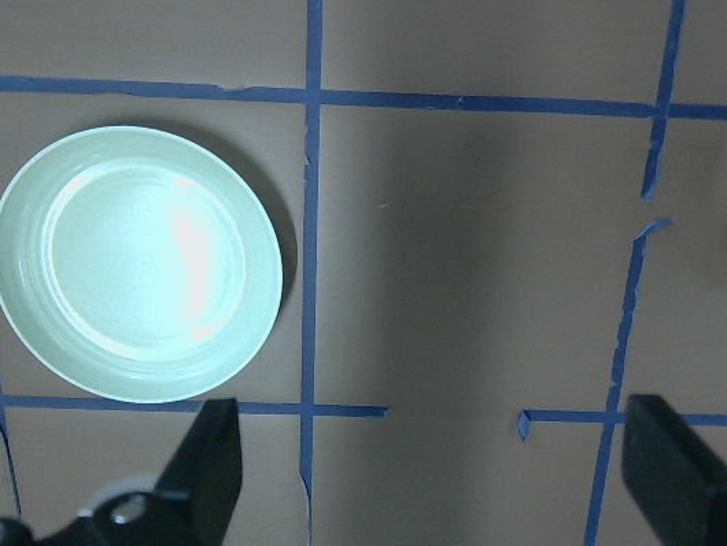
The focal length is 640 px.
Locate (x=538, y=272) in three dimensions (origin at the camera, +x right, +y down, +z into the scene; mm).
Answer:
(128, 0, 466)

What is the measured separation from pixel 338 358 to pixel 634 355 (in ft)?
0.743

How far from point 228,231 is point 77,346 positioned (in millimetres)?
142

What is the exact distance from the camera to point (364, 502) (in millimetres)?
528

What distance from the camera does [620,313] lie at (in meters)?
0.476

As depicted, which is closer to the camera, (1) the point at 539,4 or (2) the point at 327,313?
(1) the point at 539,4

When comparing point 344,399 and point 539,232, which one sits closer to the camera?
point 539,232

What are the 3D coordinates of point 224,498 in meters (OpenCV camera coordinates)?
(-0.028, 0.046, 0.133)

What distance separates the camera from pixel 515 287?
470mm

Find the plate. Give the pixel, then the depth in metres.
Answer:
(140, 261), 0.461 metres

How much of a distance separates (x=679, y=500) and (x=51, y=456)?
0.512 metres

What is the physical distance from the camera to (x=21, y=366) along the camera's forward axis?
49.2 cm

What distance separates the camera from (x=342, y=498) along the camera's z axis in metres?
0.527

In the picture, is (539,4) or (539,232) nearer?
(539,4)

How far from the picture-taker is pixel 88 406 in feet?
1.651

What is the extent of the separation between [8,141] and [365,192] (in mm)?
244

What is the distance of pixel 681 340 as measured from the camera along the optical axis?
1.586 ft

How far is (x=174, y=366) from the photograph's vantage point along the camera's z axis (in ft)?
1.574
